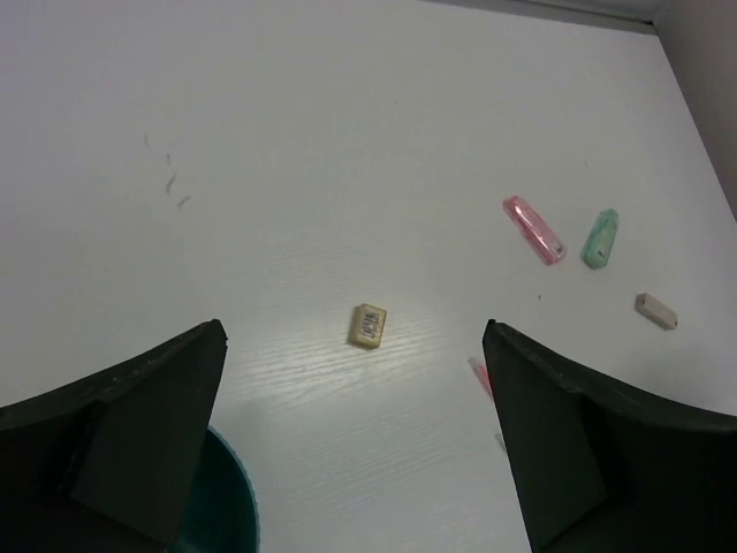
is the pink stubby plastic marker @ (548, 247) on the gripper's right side Yes
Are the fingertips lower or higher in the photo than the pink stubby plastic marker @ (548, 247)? The fingertips are lower in the photo.
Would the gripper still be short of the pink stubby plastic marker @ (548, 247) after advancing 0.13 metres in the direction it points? Yes
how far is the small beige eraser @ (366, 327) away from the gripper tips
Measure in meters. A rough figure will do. 0.23 metres in a straight line.
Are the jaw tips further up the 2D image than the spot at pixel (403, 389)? Yes.
